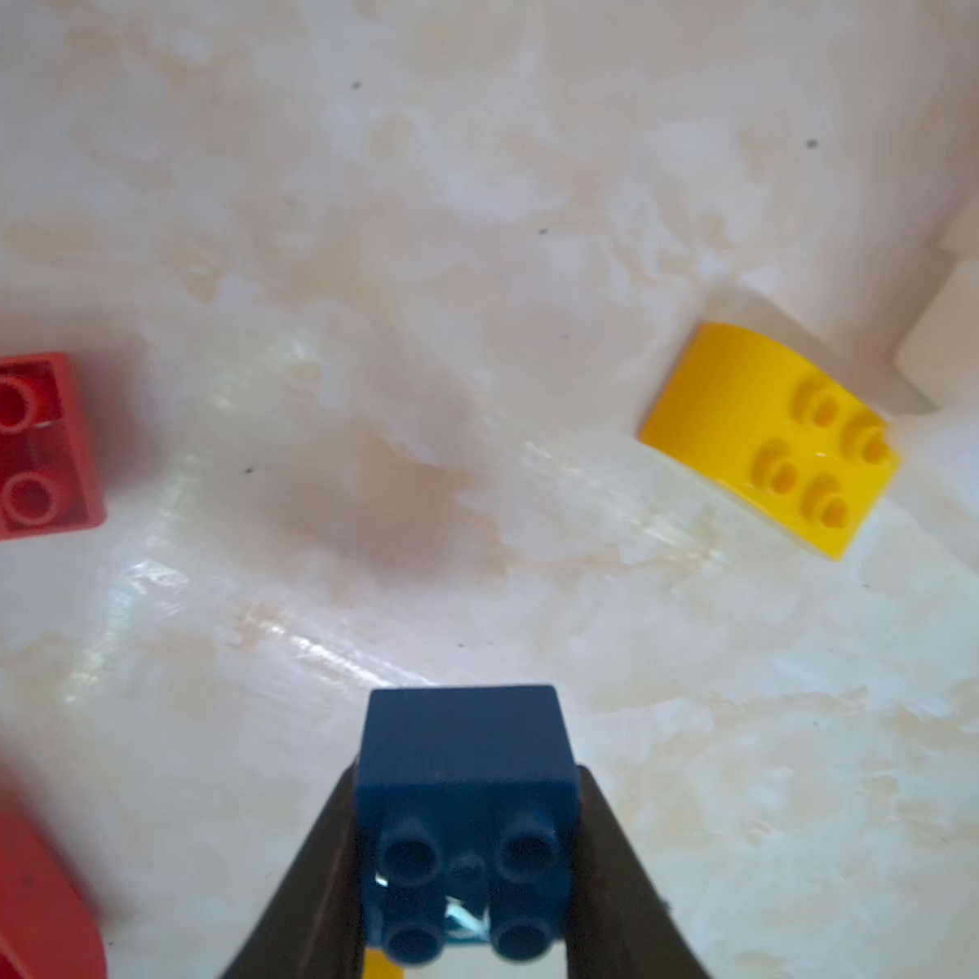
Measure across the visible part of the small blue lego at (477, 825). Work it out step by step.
Physical span ≈ 3.1 cm
Opposite edges: (358, 829), (577, 822)
Span in the image = sqrt((577 - 358)^2 + (829 - 822)^2) = 219 px
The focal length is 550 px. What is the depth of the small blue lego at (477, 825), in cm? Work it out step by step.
Distance from the camera = focal length * physical span / span in the image = 550 * 3.1 / 219 = 7.8 cm
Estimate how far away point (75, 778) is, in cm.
13.7
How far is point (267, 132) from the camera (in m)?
0.114
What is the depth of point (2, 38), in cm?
10.4
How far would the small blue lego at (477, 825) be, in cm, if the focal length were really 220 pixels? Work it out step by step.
Distance from the camera = focal length * physical span / span in the image = 220 * 3.1 / 219 = 3.1 cm
